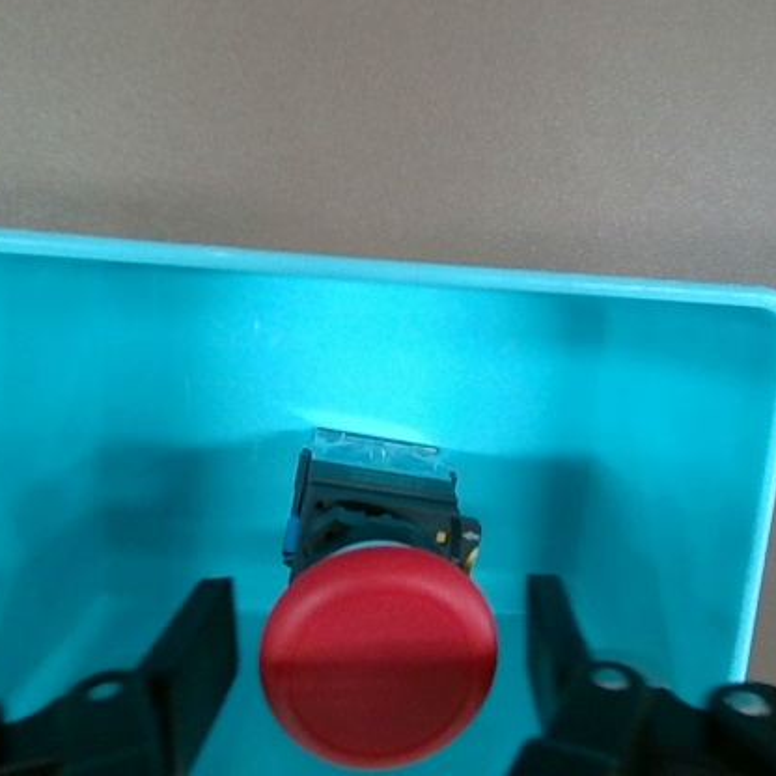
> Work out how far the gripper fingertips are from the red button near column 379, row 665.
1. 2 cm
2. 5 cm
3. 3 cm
2. 5 cm
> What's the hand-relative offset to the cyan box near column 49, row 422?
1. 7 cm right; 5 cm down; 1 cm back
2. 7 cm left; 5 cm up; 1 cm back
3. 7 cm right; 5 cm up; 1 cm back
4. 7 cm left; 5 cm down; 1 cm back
2. 7 cm left; 5 cm up; 1 cm back
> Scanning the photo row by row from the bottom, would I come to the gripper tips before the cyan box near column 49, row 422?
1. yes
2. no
1. yes
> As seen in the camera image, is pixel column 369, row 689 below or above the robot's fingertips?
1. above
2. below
2. below
